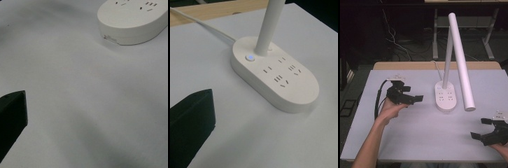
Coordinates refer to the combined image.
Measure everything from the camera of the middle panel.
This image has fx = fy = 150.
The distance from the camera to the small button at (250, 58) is 263 mm.
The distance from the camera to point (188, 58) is 278 mm.
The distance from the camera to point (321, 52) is 387 mm.
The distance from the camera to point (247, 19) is 400 mm.
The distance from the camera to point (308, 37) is 420 mm.
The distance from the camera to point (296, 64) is 285 mm.
